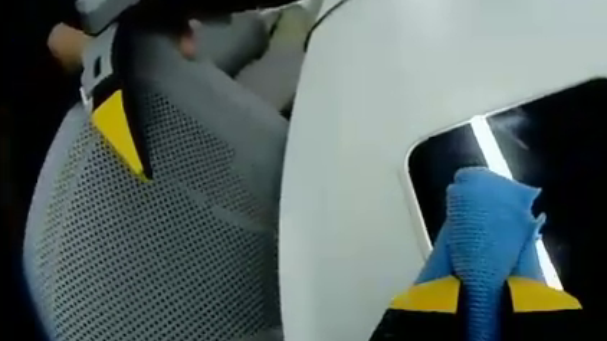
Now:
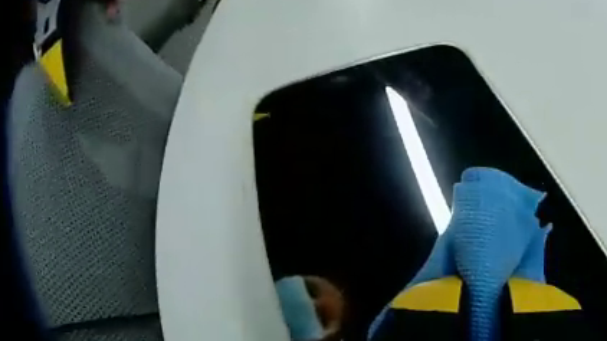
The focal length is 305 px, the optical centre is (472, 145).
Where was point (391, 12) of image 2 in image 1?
[530, 43]
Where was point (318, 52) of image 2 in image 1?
[464, 90]
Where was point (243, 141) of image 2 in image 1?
[396, 198]
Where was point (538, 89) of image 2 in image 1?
out of view
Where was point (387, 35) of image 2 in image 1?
[537, 69]
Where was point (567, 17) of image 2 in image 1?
out of view
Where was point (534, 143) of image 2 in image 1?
out of view
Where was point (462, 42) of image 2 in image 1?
out of view
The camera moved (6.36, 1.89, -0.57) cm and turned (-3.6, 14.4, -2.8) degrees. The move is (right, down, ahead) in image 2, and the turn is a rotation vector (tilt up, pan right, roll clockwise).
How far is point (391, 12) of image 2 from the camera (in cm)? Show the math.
In image 1: (530, 43)
Lens distortion: too large to triangulate
Estimated depth ≈ 24.5 cm
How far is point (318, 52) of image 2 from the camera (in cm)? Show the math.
In image 1: (464, 90)
Lens distortion: too large to triangulate
Estimated depth ≈ 20.5 cm
